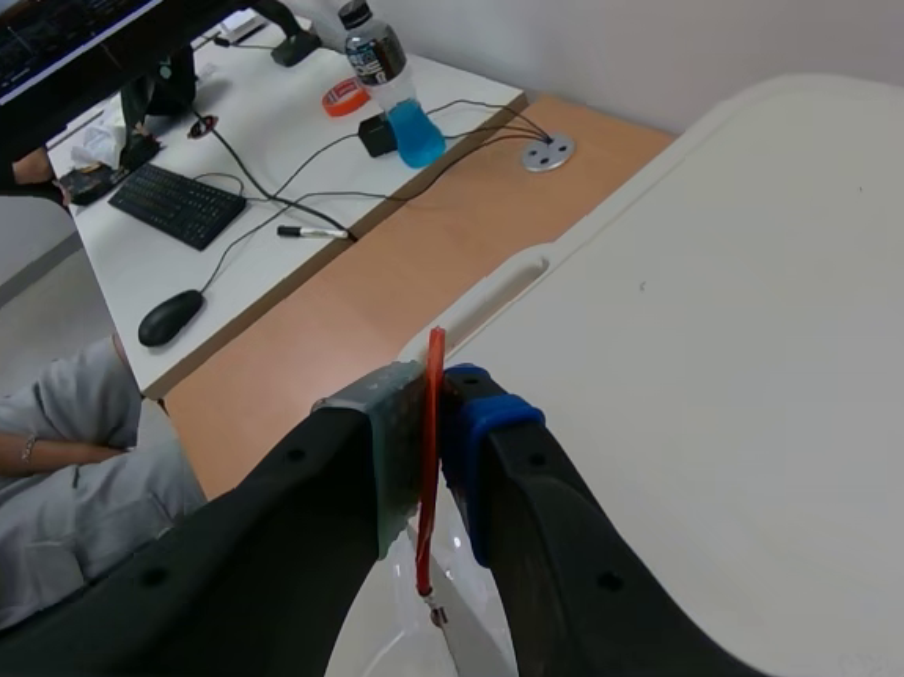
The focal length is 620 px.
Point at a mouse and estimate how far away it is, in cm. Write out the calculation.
Pixel: (172, 318)
Endpoints: (141, 343), (197, 291)
Apparent size = sqrt((197 - 141)^2 + (343 - 291)^2) = 76 px
Actual size: about 10.4 cm
Depth = focal length * actual size / apparent size = 620 * 10.4 / 76 = 84.8 cm
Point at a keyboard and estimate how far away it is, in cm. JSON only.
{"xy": [178, 204], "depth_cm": 105.2}
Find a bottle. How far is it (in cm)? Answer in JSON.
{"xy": [393, 93], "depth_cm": 82.1}
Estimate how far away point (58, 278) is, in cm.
264.2
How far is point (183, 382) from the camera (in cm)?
80.5
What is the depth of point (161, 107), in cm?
130.9
